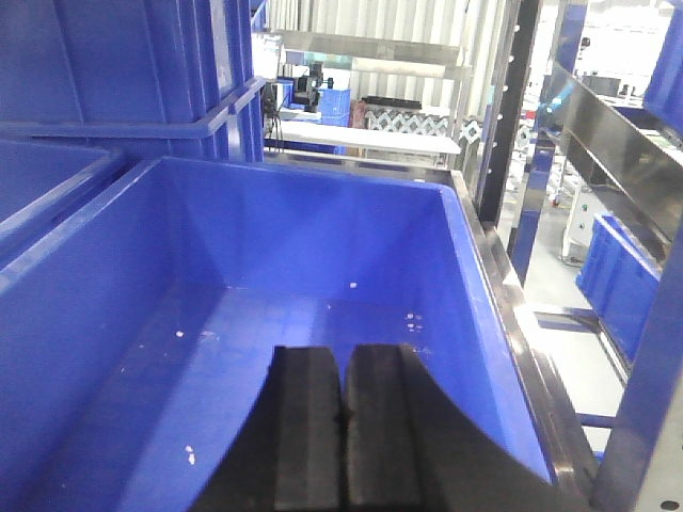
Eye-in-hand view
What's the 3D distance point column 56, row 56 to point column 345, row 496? ~650 mm
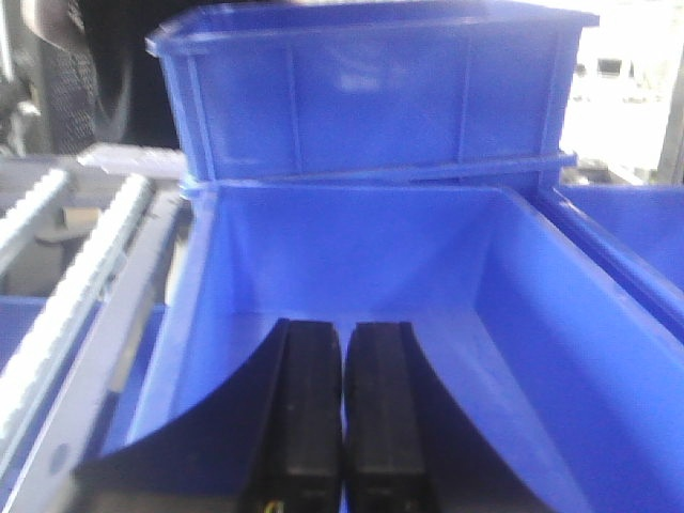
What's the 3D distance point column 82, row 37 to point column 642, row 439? ~1009 mm
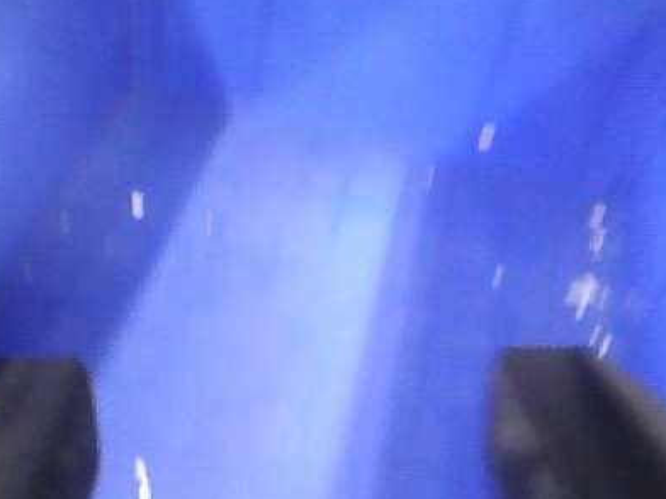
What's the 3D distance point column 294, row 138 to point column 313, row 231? ~78 mm
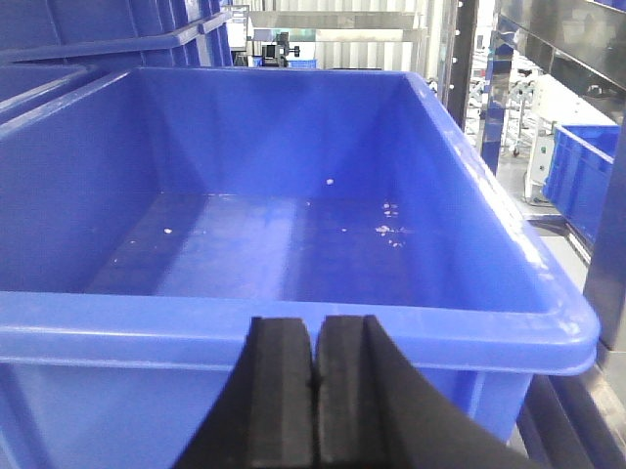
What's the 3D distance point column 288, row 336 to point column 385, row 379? ~22 mm
